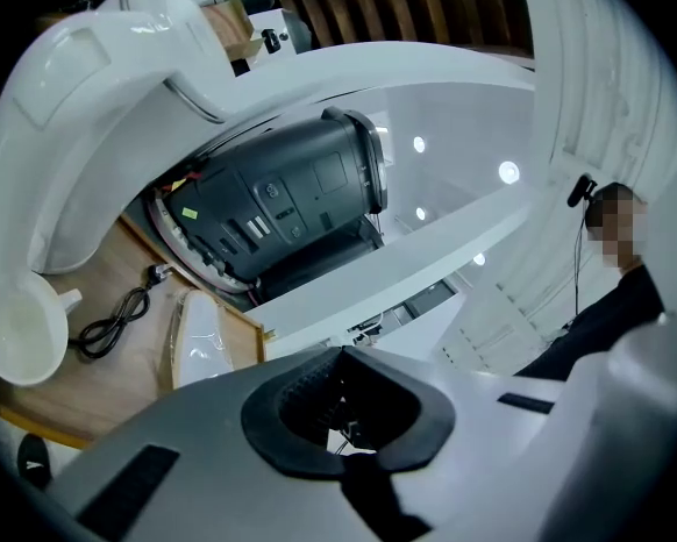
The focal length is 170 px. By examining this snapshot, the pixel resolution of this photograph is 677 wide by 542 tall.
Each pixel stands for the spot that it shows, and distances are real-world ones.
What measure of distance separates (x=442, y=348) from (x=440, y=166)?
4.330 m

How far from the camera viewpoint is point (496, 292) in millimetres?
1966

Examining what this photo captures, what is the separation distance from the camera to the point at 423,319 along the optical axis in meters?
4.846

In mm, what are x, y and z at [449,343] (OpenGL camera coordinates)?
(2561, -1710, -3497)

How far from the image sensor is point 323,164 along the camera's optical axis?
0.641 metres

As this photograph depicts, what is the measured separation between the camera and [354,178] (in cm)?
72.7

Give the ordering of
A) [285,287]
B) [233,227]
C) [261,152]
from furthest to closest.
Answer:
[285,287] > [233,227] > [261,152]

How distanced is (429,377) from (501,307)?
117.61 inches

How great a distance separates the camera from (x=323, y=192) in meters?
0.726

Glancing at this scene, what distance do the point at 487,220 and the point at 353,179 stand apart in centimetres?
82.9

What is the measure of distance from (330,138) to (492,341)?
11.584 ft

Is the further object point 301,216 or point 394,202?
point 394,202

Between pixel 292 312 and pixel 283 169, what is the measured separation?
64.9cm

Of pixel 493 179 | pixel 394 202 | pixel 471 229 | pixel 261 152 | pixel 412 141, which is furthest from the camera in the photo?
pixel 394 202

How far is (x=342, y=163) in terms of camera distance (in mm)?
659

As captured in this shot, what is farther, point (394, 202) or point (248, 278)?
point (394, 202)

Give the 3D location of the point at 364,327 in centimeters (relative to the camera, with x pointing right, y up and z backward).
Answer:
(22.6, -49.2, -147.4)

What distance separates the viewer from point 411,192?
4.164 meters

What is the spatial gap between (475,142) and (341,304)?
368.2 cm

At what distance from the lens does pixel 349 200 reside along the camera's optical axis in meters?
0.807

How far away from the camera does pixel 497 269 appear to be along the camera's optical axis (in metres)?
1.833

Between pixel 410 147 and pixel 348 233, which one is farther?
pixel 410 147

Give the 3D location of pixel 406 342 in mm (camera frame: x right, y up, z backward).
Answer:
(1932, -2060, -4625)
